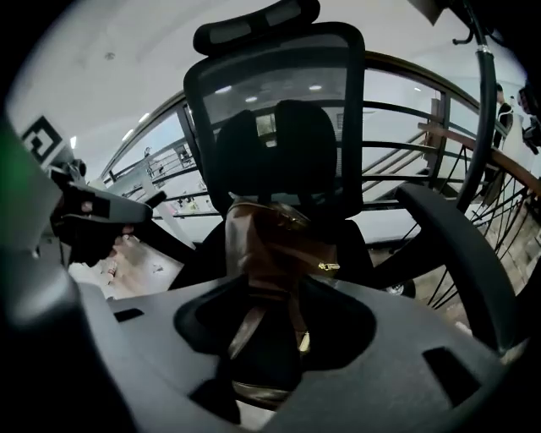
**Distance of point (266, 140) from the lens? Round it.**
29 centimetres

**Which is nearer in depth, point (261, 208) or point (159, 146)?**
point (261, 208)

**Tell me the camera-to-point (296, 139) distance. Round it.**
27 centimetres

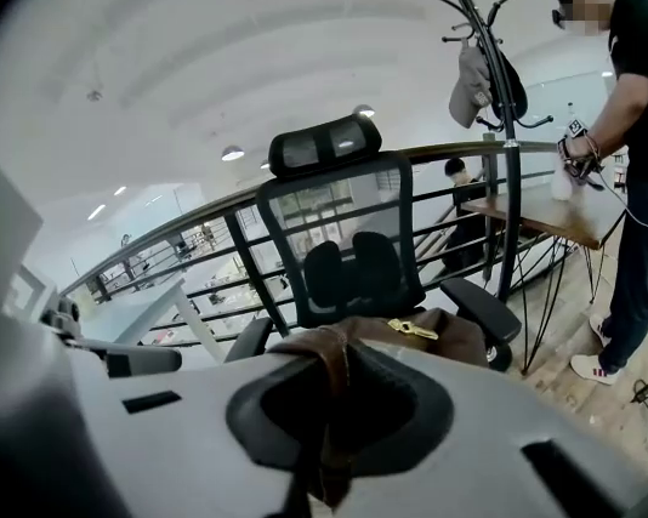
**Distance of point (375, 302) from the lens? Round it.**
61 centimetres

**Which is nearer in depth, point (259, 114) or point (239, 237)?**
point (239, 237)

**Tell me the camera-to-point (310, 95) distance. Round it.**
306 centimetres

